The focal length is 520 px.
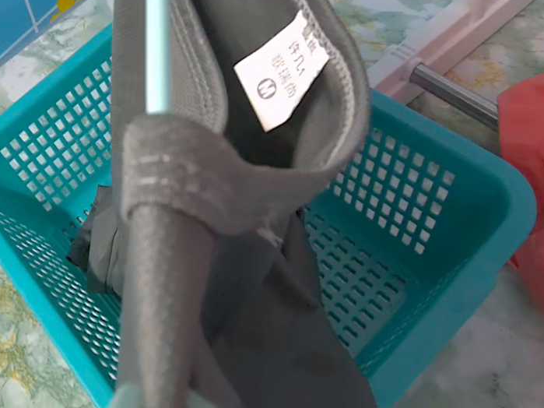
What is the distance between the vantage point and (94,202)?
46.7 centimetres

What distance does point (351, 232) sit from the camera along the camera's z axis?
451 millimetres

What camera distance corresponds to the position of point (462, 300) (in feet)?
1.010

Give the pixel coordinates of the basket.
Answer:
(416, 206)

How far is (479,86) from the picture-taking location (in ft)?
1.705

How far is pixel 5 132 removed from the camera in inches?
15.74

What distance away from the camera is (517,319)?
0.412 metres

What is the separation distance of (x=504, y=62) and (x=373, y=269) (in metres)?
0.226

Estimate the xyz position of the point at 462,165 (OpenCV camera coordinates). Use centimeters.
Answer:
(10.7, -2.1, 35.4)

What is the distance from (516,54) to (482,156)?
229 millimetres

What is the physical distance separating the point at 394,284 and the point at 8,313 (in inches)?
12.69

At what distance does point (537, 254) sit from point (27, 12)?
2.149ft

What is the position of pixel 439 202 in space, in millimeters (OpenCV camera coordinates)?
(102, -1, 381)

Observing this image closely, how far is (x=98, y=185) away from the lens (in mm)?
478

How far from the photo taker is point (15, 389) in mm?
391
